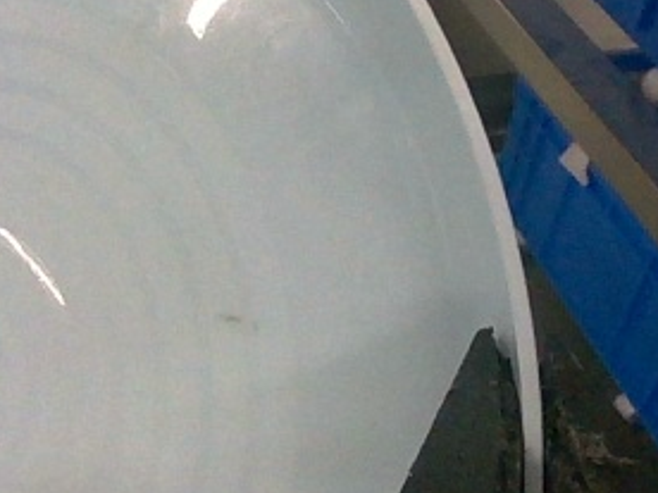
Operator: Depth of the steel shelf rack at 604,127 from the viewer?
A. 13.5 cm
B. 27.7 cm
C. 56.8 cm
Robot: C.
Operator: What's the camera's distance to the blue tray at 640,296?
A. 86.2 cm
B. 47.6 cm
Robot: A.
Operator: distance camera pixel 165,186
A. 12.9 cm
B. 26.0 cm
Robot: A.
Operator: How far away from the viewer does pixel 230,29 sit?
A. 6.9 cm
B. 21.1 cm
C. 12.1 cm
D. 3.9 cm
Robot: C.
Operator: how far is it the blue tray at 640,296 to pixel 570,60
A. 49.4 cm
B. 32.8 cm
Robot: B.
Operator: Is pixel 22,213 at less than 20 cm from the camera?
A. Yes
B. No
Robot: A.
